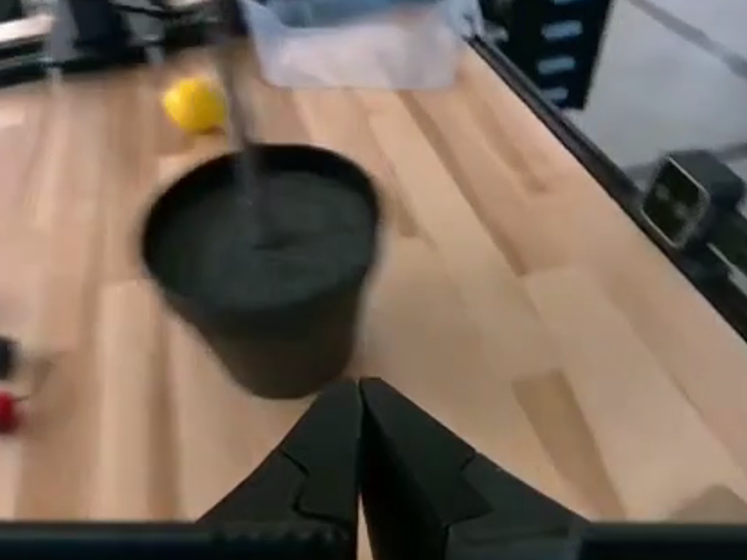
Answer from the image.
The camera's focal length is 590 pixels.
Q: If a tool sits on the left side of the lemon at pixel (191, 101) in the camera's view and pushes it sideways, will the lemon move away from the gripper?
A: No.
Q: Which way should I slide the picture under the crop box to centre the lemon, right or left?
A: Right.
